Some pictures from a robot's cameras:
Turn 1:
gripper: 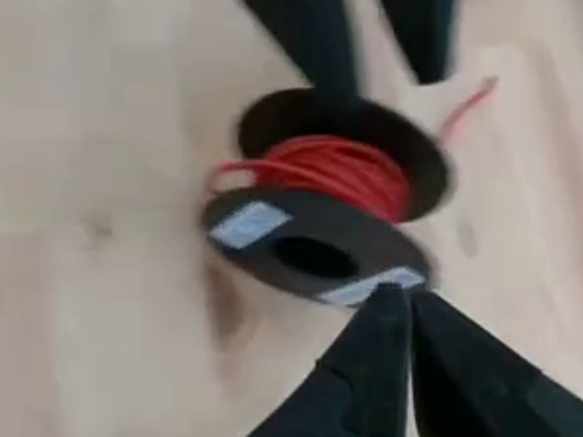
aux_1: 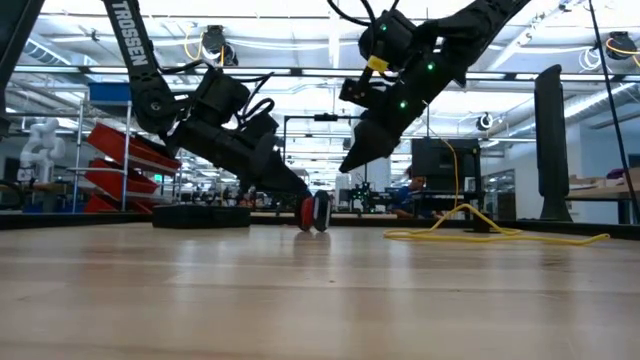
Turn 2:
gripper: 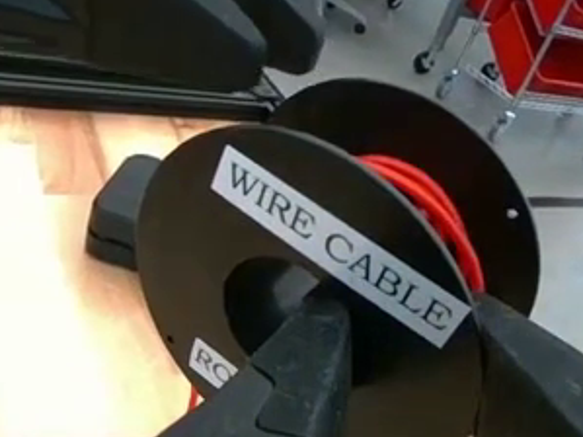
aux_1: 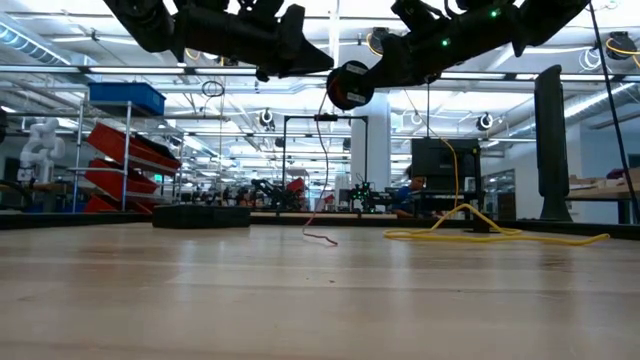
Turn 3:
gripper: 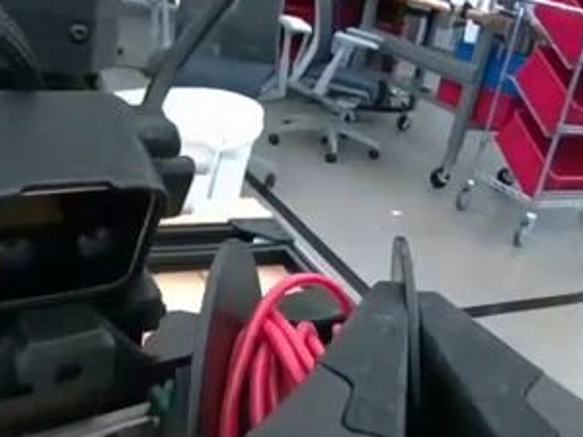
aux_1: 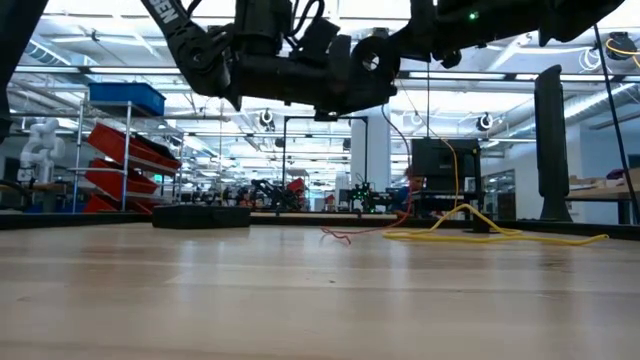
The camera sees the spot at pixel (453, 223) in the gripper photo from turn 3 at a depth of 305.7 cm.
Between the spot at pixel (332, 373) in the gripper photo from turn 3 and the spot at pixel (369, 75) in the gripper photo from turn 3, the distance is 379.6 cm.
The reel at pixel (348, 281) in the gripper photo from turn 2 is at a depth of 9.8 cm.
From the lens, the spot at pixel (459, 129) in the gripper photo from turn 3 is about 341.8 cm away.
